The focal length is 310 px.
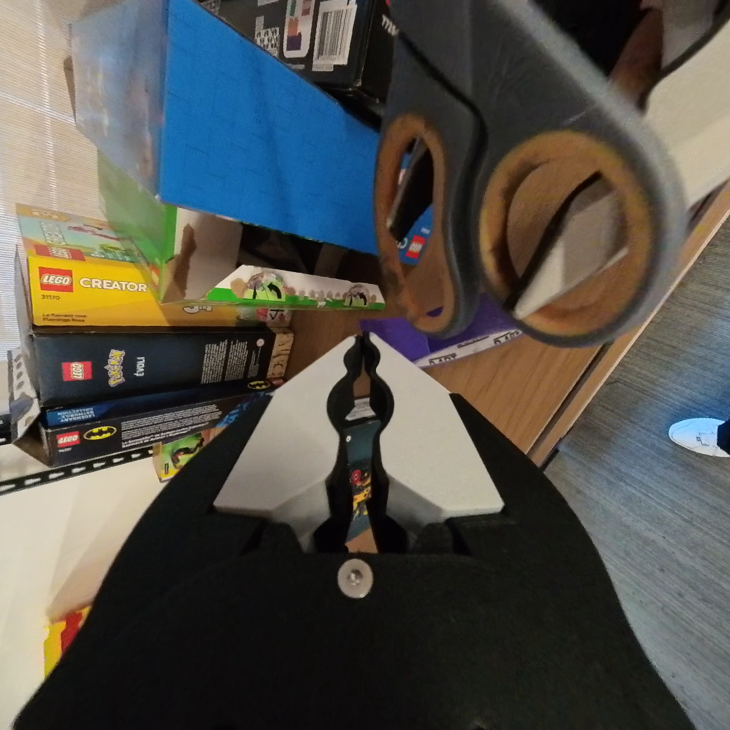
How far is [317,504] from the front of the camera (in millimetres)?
70

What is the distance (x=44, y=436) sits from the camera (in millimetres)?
284

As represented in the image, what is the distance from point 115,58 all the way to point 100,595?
0.25 m

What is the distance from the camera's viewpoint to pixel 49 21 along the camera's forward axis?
0.37m

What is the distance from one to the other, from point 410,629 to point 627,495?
152.2cm

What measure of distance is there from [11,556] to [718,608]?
6.370 feet

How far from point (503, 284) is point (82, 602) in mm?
1209

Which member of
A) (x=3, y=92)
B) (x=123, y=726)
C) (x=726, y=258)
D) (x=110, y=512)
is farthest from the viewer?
(x=726, y=258)

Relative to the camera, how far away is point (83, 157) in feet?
1.45

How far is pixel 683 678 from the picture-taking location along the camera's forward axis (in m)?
1.07

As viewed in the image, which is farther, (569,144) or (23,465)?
(23,465)

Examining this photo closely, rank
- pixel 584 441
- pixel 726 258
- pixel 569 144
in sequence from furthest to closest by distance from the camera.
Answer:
1. pixel 584 441
2. pixel 726 258
3. pixel 569 144

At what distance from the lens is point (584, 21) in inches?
3.34

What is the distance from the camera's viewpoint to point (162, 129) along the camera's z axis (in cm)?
13.2

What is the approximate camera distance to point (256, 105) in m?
0.15

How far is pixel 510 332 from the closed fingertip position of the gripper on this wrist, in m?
0.08

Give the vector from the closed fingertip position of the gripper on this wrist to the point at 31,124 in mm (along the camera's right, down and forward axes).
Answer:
(-430, -297, 243)

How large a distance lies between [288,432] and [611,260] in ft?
0.29

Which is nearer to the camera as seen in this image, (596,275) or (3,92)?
(596,275)

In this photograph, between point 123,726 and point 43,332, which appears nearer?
point 123,726

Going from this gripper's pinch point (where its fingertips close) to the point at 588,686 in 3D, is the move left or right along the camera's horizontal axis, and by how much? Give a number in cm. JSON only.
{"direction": "right", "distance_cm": 3.0}

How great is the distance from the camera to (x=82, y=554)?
717 mm

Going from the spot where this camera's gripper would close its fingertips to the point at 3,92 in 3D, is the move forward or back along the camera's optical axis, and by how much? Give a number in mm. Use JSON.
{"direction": "forward", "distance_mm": 218}

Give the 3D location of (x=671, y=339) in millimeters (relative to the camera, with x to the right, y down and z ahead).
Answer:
(1022, -86, 1022)

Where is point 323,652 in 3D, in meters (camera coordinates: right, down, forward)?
(-0.006, 0.040, 0.043)

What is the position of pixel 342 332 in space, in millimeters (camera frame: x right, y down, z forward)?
(-28, -41, 385)

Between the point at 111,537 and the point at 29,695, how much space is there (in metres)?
0.54
